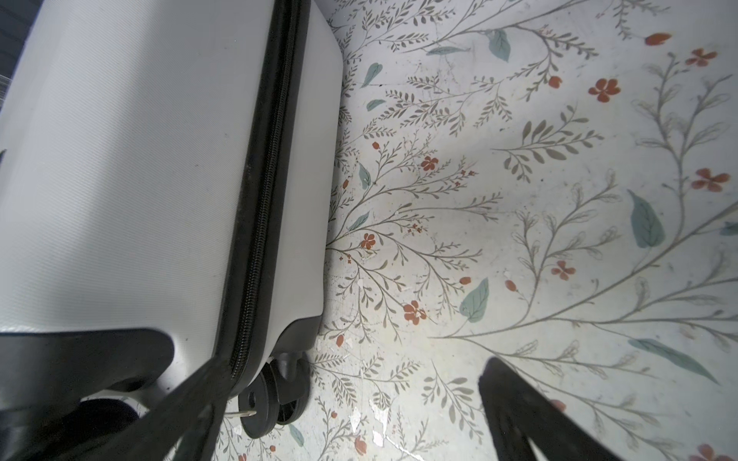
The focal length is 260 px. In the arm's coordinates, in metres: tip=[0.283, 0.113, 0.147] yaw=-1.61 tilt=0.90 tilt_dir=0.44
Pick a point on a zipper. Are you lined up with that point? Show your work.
Zipper: at (260, 223)
Going straight down, the gripper lands at: (439, 338)
Gap right in the image ≈ -0.090 m
Gap up in the image ≈ 0.076 m
Image right, in the arm's axes = (cos(yaw), sin(yaw)) = (cos(-1.61), sin(-1.61)) = (-0.039, -0.999)
Image up, in the arm's axes = (-sin(yaw), cos(yaw)) = (0.999, -0.039)
Move = gap right × image right + gap up × image up = -0.090 × (-0.039, -0.999) + 0.076 × (0.999, -0.039) = (0.079, 0.087) m
Target = tip + move = (0.283, 0.113) + (0.079, 0.087) = (0.362, 0.200) m
Length of the move = √(0.079² + 0.087²) = 0.118 m
Lined up (within 0.02 m)? 0.118 ≥ 0.02, so no
